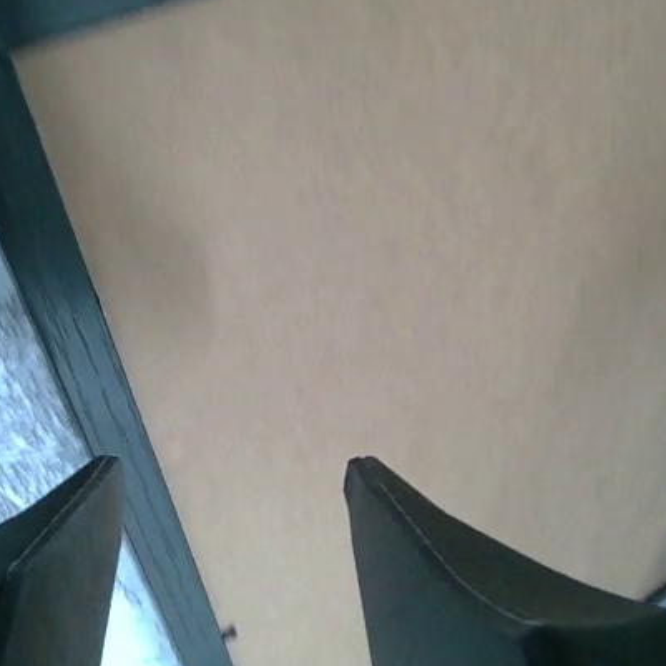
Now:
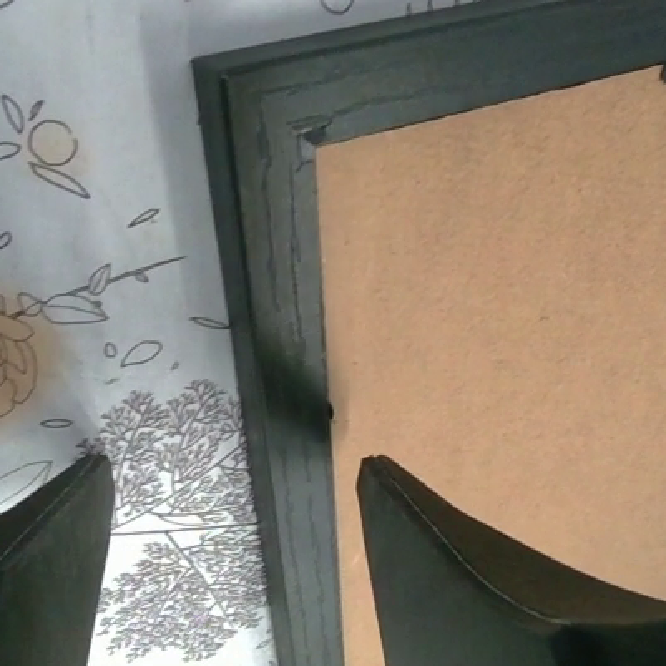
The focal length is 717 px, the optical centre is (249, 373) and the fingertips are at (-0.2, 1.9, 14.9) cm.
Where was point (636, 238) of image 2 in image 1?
[377, 116]
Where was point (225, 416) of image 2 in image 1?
out of view
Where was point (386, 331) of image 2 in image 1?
[140, 231]
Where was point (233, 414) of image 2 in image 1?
out of view
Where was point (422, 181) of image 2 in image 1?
[137, 78]
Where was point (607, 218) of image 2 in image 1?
[340, 99]
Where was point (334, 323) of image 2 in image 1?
[84, 230]
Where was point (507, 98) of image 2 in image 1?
out of view
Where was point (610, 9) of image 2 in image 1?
out of view
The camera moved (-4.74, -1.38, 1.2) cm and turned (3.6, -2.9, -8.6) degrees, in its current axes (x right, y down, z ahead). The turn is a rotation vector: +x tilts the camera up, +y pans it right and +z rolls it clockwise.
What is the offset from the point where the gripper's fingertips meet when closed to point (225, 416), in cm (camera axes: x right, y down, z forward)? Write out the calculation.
Same point in image 1: out of view, so can't triangulate
Estimated depth ≈ 15.9 cm
Right of the camera = (x − centre x) × depth ÷ focal length = (225 − 249) × 15.9 ÷ 717 = -0.5 cm
Down from the camera = (y − centre y) × depth ÷ focal length = (416 − 373) × 15.9 ÷ 717 = 1.0 cm
Offset = (right, down, depth) − fingertips = (-0.5, 1.0, 15.9) − (-0.2, 1.9, 14.9) = (-0.3, -0.9, 1.0) cm
Would the fingertips close on that exact spot? maybe
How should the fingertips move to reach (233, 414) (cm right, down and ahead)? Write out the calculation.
Same point in image 1: out of view, so can't triangulate
Estimated depth ≈ 16.0 cm
Right of the camera = (x − centre x) × depth ÷ focal length = (233 − 249) × 16.0 ÷ 717 = -0.4 cm
Down from the camera = (y − centre y) × depth ÷ focal length = (414 − 373) × 16.0 ÷ 717 = 0.9 cm
Offset = (right, down, depth) − fingertips = (-0.4, 0.9, 16.0) − (-0.2, 1.9, 14.9) = (-0.2, -1.0, 1.1) cm
Would the fingertips close on that exact spot? maybe
